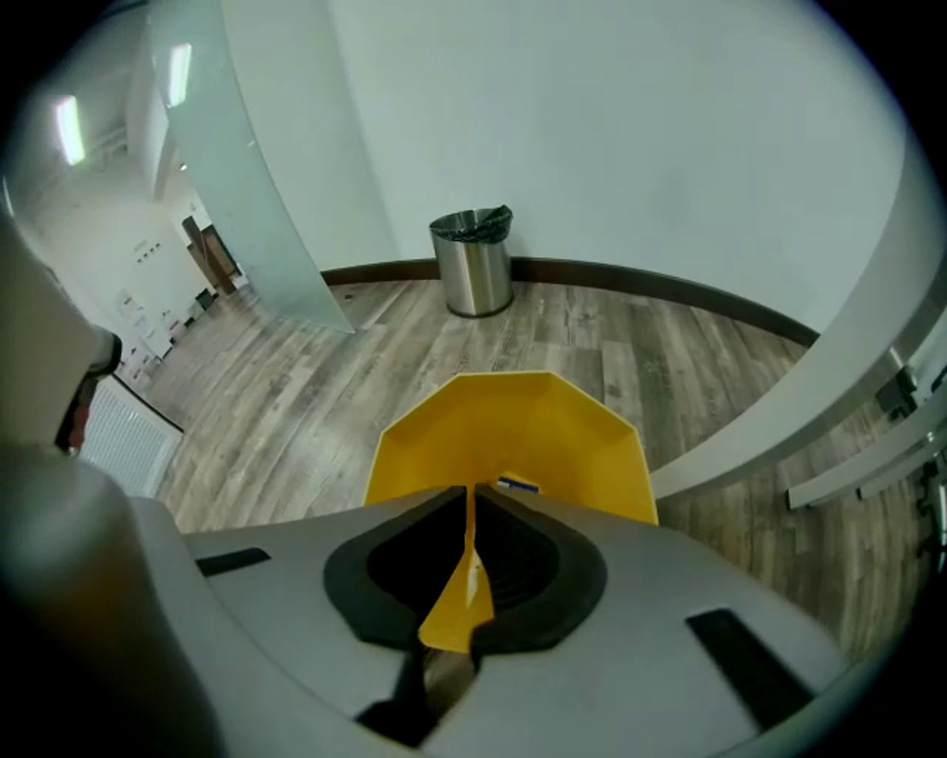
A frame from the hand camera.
width of the steel bin? I need it in millimetres. A rough figure will do. Just the number.
218
